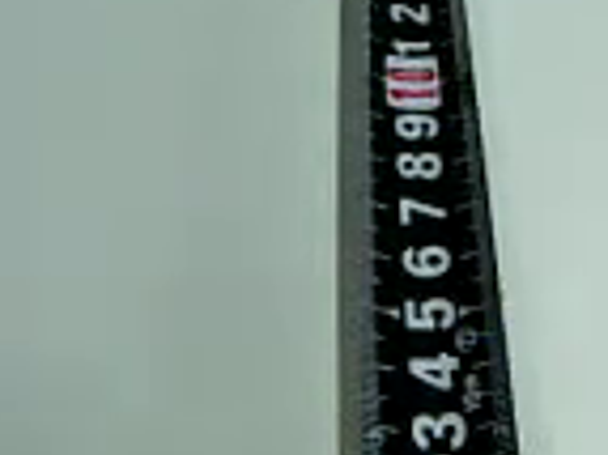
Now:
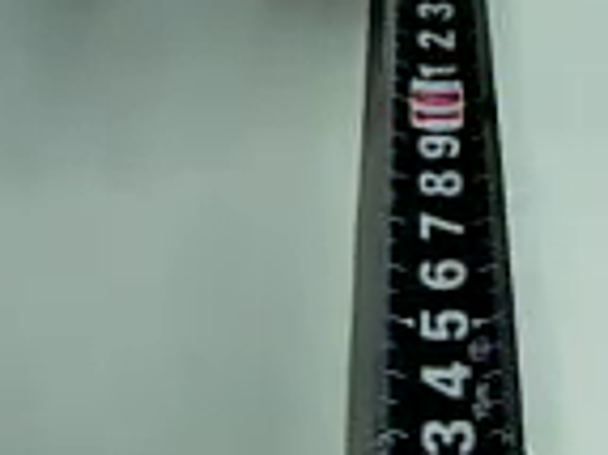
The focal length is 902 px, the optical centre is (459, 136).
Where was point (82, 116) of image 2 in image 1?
out of view
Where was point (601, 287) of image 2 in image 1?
out of view
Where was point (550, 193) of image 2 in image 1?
out of view
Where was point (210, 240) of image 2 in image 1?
out of view
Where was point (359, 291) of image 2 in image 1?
out of view
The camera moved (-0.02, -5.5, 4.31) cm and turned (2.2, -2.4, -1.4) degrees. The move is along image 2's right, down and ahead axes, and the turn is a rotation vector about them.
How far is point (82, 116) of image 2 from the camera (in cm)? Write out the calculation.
In image 1: out of view, so can't triangulate
Estimated depth ≈ 19.5 cm
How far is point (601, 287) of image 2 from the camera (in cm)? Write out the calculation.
In image 1: out of view, so can't triangulate
Estimated depth ≈ 16.7 cm
